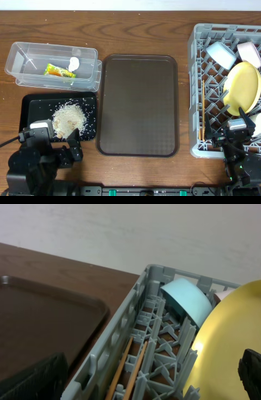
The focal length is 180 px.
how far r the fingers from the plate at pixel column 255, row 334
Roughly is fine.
18 cm.
